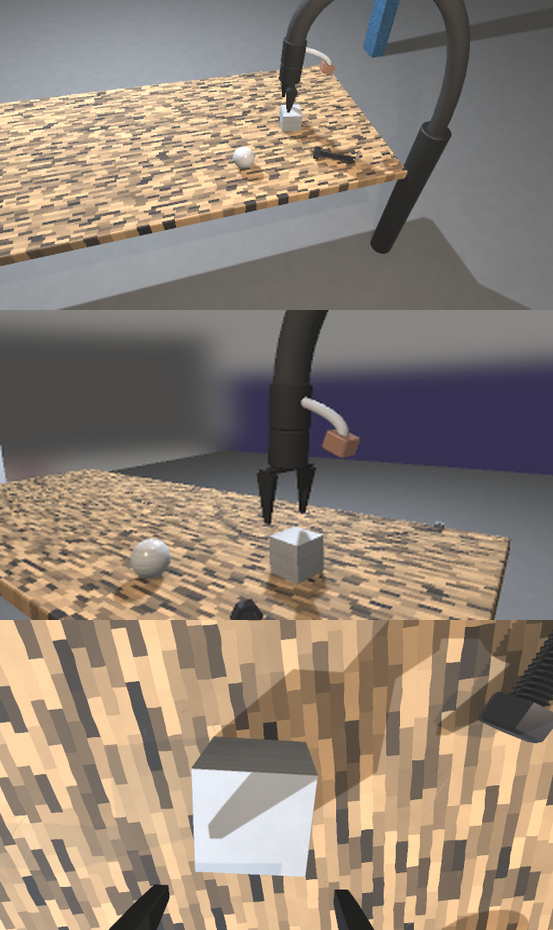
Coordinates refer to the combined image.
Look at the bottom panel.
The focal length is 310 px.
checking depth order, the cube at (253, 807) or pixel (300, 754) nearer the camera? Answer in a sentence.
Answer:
Depth-wise, of the cube at (253, 807) and pixel (300, 754), the nearer is the cube at (253, 807).
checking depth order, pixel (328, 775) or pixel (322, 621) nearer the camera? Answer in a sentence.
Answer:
Depth-wise, of pixel (328, 775) and pixel (322, 621), the nearer is pixel (322, 621).
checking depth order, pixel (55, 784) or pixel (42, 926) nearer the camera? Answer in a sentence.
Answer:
Depth-wise, of pixel (55, 784) and pixel (42, 926), the nearer is pixel (55, 784).
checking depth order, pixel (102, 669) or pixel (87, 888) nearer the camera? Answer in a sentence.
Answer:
Depth-wise, of pixel (102, 669) and pixel (87, 888), the nearer is pixel (102, 669).
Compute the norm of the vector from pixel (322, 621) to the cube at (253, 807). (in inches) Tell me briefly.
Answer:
Straight-line distance, pixel (322, 621) to the cube at (253, 807): 4.2 in.
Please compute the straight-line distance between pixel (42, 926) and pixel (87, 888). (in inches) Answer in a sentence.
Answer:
The real-world distance between pixel (42, 926) and pixel (87, 888) is approximately 2.3 in.
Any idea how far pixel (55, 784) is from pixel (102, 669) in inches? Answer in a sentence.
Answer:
Pixel (55, 784) and pixel (102, 669) are 3.3 in apart.
